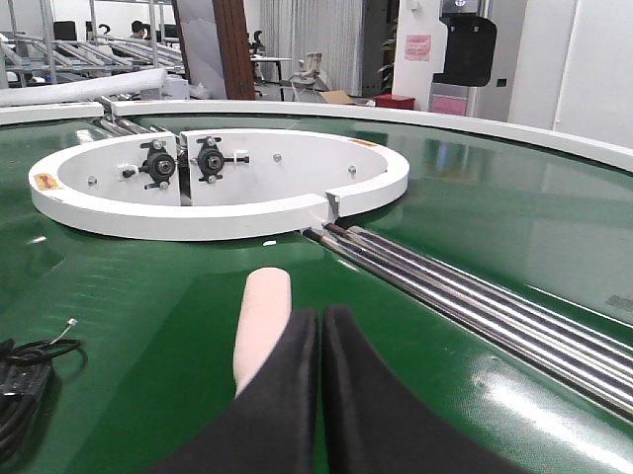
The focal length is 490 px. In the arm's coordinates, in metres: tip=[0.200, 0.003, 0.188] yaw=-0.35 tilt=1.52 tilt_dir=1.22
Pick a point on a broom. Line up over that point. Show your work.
Broom: at (262, 316)
Going straight down, the gripper lands at: (318, 342)
Gap right in the picture ≈ -0.034 m
Gap up in the picture ≈ 0.203 m
Picture right, in the arm's axes = (cos(yaw), sin(yaw)) = (cos(-0.35), sin(-0.35)) = (0.939, -0.343)
Picture up, in the arm's axes = (-sin(yaw), cos(yaw)) = (0.343, 0.939)
Move = gap right × picture right + gap up × picture up = -0.034 × (0.939, -0.343) + 0.203 × (0.343, 0.939) = (0.038, 0.202) m
Target = tip + move = (0.200, 0.003) + (0.038, 0.202) = (0.238, 0.205) m
Length of the move = √(0.038² + 0.202²) = 0.206 m
Already lined up (within 0.02 m)? 0.206 ≥ 0.02, so no
